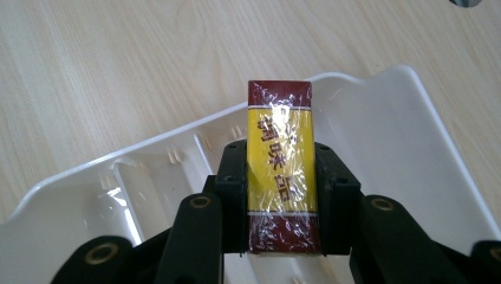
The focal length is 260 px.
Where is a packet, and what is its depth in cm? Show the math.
Pixel: (282, 217)
Opposite edges: (281, 80), (284, 252)
Span in pixels = √((284 - 281)² + (252 - 80)²) = 172 px
True span ≈ 5.8 cm
Depth = focal length · true span / span in pixels = 260 · 5.8 / 172 = 8.8 cm
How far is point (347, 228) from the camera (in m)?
0.074
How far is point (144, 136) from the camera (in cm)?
20.6
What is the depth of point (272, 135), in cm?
8.8
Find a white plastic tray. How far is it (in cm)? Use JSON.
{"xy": [117, 195], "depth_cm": 19.4}
